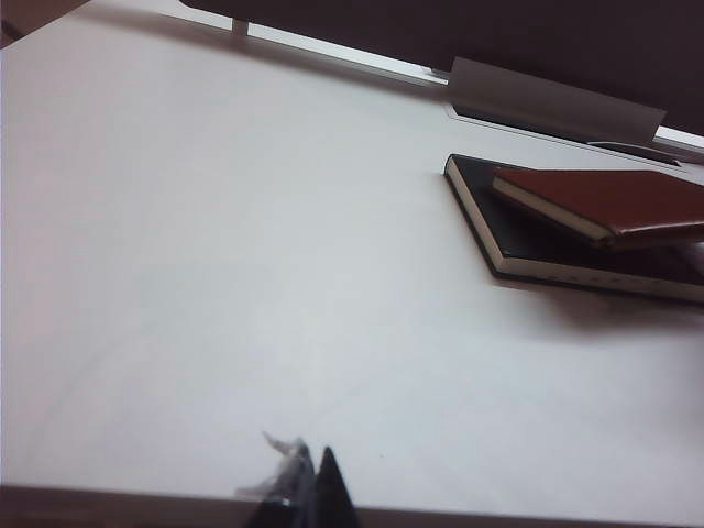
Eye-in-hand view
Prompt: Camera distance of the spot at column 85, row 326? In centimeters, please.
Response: Maybe 26.0 cm.

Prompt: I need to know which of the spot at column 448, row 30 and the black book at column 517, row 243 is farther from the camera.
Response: The spot at column 448, row 30 lies farther out.

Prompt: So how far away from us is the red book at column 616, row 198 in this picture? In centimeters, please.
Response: Around 41.2 cm.

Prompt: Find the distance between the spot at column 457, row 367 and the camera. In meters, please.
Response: Looks like 0.305 m.

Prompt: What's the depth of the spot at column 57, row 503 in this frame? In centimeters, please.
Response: It's 19.8 cm away.

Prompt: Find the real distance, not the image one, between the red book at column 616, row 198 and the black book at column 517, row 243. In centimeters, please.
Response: I'd say 9.4 cm.

